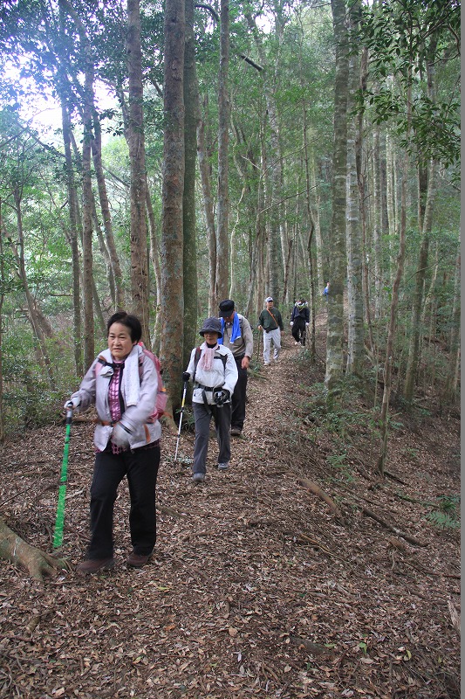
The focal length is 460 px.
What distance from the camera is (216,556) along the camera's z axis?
4109mm

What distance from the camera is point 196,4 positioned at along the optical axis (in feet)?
30.5

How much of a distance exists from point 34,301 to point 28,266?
4.90 feet

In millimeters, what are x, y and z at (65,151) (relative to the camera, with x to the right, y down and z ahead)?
(-4058, -4812, 11297)

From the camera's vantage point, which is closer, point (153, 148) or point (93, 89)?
point (93, 89)

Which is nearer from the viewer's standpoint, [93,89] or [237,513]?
[237,513]

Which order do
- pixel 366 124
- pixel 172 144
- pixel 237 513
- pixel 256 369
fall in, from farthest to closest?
pixel 366 124, pixel 256 369, pixel 172 144, pixel 237 513

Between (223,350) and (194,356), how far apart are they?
36cm

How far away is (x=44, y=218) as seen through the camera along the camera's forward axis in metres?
16.2

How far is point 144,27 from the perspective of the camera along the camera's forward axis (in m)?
10.1

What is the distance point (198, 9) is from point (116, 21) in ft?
25.0

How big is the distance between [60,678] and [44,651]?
202mm

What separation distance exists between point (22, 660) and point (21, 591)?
1.83 ft

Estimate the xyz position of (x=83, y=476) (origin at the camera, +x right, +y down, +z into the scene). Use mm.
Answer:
(-1658, 1411, 5156)

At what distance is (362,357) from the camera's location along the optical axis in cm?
1236

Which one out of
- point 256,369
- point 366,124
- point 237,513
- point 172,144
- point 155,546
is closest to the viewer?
point 155,546

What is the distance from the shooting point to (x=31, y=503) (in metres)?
4.29

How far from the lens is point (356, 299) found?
38.8 feet

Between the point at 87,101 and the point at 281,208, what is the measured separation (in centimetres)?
1122

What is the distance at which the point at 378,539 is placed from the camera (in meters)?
6.14

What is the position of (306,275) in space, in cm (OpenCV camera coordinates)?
(462, -460, 2892)

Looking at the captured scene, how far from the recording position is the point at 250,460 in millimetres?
6941

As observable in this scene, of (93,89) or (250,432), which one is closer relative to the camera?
(250,432)
